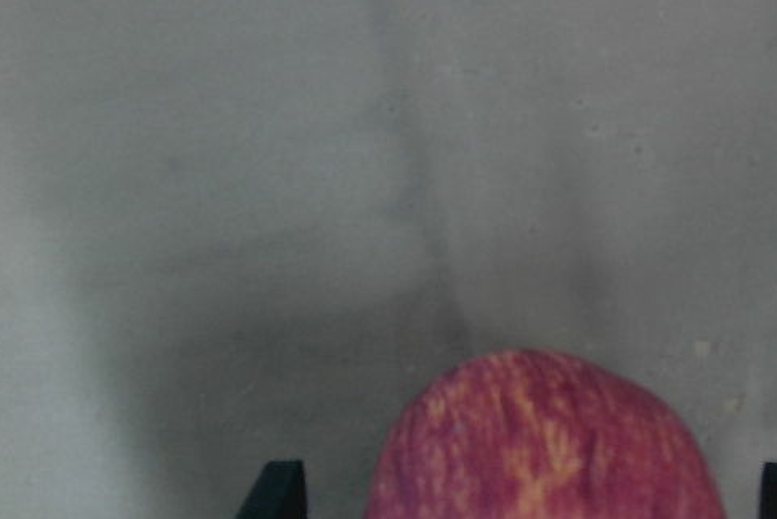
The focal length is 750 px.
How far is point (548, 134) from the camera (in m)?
0.145
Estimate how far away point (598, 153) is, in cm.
14.5
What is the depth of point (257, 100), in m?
0.148
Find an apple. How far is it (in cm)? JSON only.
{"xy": [541, 495], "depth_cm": 10.1}
